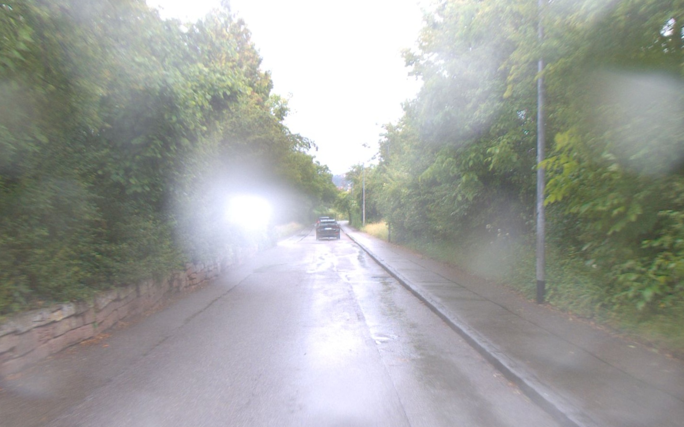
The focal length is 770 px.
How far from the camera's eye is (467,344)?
32.2 feet

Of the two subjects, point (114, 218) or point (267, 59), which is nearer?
point (114, 218)

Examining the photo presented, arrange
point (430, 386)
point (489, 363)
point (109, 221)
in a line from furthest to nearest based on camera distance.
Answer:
point (109, 221), point (489, 363), point (430, 386)

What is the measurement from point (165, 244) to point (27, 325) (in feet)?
18.8

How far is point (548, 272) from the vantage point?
40.8 feet

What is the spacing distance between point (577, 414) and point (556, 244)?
7.31 metres

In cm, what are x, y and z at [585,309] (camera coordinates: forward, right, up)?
(1070, 339, -127)

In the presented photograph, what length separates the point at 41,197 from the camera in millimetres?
8618

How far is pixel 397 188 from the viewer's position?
112ft

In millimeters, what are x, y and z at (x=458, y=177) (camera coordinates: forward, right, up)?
(19330, 2927, 847)

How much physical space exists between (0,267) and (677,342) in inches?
271

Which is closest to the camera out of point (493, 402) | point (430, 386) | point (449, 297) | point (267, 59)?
point (493, 402)

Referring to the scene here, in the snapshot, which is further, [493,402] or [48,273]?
[48,273]

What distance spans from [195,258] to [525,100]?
7.83 metres

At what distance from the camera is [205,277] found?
18409 mm

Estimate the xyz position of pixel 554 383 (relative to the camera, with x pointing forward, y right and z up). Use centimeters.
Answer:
(682, 189, -144)

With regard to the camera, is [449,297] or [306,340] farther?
[449,297]

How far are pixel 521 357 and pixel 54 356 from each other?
5163 millimetres

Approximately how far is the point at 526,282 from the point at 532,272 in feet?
1.57

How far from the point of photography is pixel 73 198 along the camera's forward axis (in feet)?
33.6

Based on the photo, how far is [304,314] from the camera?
13.2m

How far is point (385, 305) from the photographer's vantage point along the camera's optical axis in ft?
47.4

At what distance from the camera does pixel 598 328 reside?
968 cm
